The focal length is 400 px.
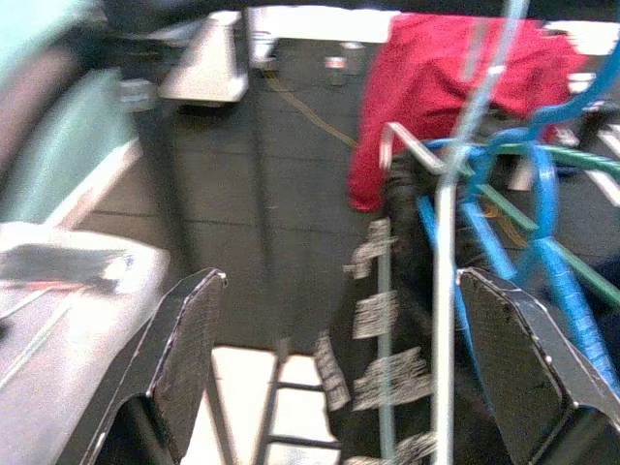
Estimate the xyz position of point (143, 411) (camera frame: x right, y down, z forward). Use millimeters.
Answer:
(-29, 31, 66)

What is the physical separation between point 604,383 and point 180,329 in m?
0.08

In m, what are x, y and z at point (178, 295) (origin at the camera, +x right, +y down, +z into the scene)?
(-0.032, 0.015, 0.091)

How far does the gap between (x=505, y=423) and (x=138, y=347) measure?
79 millimetres

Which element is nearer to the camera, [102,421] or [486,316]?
[102,421]

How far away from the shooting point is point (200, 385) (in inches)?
3.50

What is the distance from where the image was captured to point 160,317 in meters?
0.08

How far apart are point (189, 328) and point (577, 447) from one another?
0.08 m

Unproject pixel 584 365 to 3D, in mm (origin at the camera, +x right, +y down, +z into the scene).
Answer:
(49, 25, 71)

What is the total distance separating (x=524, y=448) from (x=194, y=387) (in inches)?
2.71

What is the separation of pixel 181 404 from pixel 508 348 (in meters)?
0.07

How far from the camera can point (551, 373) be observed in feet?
0.23

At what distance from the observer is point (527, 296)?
0.09 metres

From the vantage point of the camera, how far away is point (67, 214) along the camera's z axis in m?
1.09

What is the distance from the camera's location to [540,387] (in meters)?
0.07

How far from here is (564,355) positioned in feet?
0.24

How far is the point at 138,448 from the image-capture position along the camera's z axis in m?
0.07

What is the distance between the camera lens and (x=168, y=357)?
0.241 feet

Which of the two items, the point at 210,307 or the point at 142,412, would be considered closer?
the point at 142,412

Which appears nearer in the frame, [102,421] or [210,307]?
[102,421]
